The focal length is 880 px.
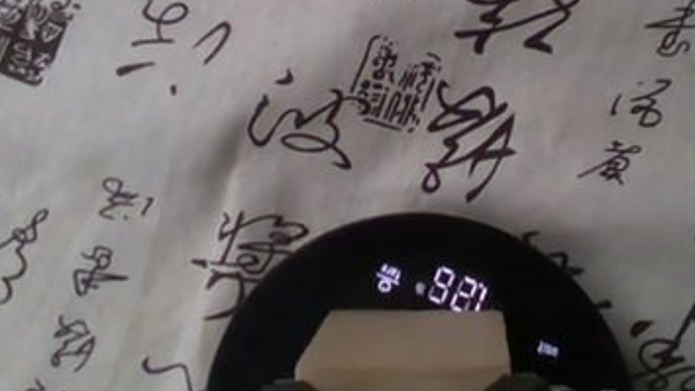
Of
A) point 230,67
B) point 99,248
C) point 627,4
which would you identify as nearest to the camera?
point 627,4

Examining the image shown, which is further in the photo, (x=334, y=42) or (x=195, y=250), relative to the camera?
(x=195, y=250)

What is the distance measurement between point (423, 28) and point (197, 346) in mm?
142

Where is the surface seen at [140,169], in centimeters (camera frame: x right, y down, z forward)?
(-7.4, -0.9, 32.7)

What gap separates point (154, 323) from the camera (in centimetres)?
33.7

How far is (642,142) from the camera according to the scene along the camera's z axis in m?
0.303

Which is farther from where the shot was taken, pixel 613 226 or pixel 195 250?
pixel 195 250

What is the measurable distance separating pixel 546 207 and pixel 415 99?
60 millimetres

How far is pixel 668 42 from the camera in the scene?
0.969 feet

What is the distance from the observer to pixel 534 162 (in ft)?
1.012

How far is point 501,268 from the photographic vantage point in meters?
0.296

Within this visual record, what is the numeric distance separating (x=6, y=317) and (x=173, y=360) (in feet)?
0.213

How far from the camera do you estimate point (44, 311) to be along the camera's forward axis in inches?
13.48

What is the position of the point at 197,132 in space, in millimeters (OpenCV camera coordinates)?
(-53, -23, 320)

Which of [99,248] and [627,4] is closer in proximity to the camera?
[627,4]

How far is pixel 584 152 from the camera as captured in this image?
1.002 feet

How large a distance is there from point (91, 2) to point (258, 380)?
146mm

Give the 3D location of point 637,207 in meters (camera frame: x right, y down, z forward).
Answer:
(0.101, 0.004, 0.305)

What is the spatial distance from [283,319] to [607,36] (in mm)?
148

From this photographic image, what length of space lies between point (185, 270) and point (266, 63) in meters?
0.082

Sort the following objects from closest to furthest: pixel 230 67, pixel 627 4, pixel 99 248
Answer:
pixel 627 4, pixel 230 67, pixel 99 248

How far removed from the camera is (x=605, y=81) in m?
0.300

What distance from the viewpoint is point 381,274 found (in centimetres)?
30.2
